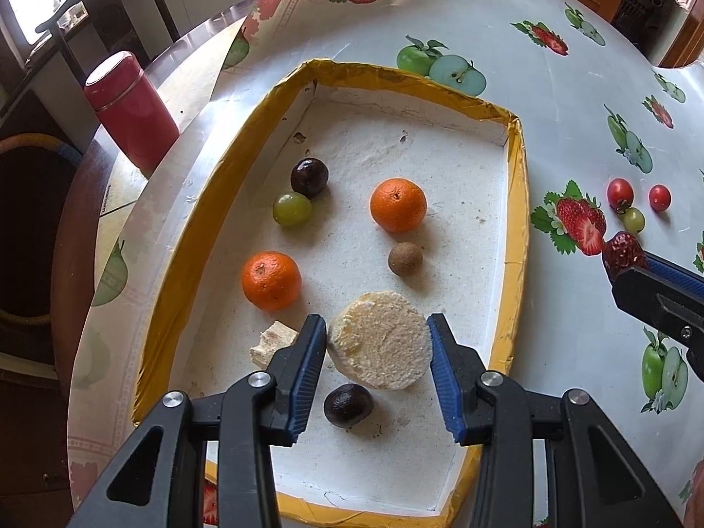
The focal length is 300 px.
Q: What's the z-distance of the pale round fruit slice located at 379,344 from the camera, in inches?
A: 4.0 inches, roughly.
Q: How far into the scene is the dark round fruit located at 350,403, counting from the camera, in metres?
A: It's about 0.139 metres away.
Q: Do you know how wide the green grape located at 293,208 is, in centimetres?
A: About 2.6 centimetres, judging by the image.
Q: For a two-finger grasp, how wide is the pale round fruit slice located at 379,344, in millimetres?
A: 35 millimetres
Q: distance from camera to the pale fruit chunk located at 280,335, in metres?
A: The camera is 0.148 metres from the pale fruit chunk located at 280,335.
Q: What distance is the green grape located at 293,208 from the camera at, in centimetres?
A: Roughly 18.6 centimetres.
